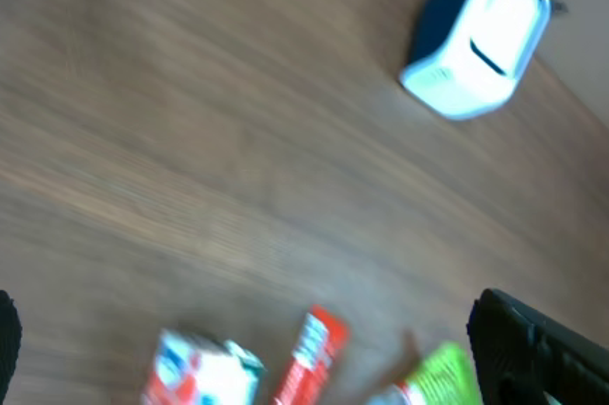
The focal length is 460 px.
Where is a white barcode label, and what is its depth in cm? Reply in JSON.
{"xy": [312, 339], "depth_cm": 33.6}
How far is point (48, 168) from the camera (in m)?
0.256
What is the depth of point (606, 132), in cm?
65.9
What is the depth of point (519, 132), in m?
0.529
